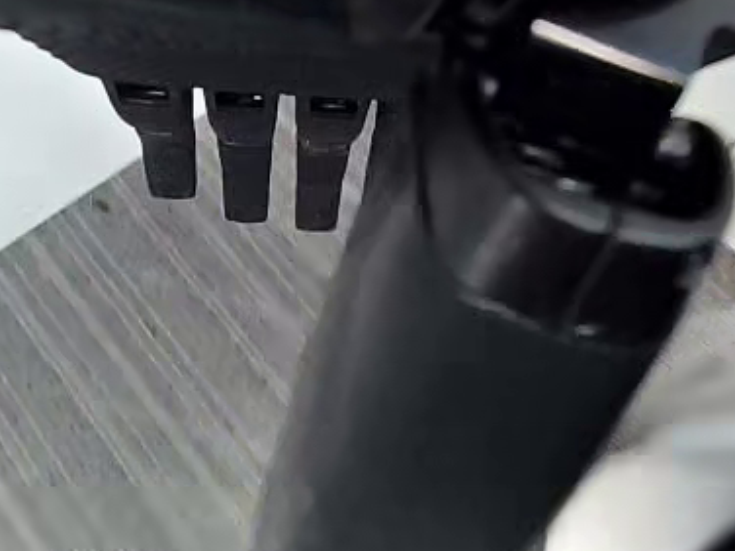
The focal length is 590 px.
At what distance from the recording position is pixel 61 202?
69.0cm

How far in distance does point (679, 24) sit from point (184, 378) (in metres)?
0.640

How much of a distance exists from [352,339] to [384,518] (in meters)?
0.024

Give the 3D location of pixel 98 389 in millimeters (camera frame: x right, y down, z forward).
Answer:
(-285, 120, 626)

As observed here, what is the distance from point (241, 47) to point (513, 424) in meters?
0.051

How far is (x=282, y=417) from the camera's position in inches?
25.13

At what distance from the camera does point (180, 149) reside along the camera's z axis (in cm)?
12.4

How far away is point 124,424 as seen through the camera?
62.0 cm

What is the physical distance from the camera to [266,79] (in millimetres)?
76

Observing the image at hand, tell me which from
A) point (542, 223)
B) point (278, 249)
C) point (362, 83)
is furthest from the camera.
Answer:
point (278, 249)

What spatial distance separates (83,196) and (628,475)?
726mm

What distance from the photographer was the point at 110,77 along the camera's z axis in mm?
78

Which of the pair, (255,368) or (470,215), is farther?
(255,368)

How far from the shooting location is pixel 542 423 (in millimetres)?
62

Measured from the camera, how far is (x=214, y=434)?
628 millimetres

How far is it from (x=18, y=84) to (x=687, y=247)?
23.77 inches

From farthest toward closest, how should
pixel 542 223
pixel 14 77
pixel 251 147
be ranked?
pixel 14 77 > pixel 251 147 > pixel 542 223

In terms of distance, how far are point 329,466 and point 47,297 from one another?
0.670 m

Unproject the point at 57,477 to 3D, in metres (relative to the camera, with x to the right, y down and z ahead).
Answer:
(-0.313, 0.203, 0.601)

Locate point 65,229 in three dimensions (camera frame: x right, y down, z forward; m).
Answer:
(-0.351, -0.053, 0.668)

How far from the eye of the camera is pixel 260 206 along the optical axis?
0.156 m

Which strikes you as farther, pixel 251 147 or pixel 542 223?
pixel 251 147

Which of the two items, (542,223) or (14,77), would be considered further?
(14,77)
